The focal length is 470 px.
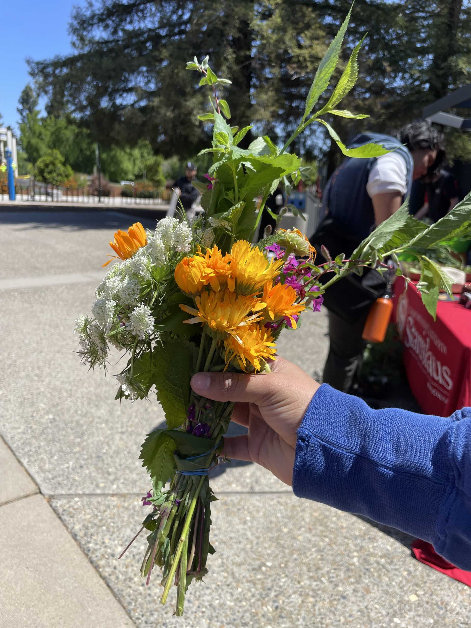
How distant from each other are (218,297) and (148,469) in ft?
1.82

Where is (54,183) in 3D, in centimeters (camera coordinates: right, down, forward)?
(-1092, -785, 2800)

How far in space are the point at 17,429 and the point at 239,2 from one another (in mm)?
12538

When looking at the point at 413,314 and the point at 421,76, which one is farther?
the point at 421,76

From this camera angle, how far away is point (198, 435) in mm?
1274

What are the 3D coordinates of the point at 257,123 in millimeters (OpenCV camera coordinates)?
(601, -5109, 12461)

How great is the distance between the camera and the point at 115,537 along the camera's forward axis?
228cm

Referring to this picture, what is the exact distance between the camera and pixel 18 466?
2754 mm

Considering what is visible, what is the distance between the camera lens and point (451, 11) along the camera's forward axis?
433 inches

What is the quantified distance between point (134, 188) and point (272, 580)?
33.6 meters

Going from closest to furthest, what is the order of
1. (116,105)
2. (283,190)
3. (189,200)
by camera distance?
(283,190) < (189,200) < (116,105)

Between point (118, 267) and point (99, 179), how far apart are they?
3002 cm

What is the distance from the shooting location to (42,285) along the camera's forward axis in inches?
257

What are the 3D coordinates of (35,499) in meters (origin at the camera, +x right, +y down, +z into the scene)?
(-1.07, 0.99, 2.49)

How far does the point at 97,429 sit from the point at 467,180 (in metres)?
9.08

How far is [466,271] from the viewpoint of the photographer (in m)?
3.68

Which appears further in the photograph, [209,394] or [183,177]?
[183,177]

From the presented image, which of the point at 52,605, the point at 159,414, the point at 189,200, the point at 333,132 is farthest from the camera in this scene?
the point at 189,200

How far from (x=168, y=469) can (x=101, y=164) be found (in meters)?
38.6

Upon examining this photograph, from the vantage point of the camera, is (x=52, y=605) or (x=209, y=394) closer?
(x=209, y=394)

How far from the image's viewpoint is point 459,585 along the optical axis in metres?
2.14

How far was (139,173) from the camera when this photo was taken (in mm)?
38531

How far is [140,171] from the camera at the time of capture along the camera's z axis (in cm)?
3831
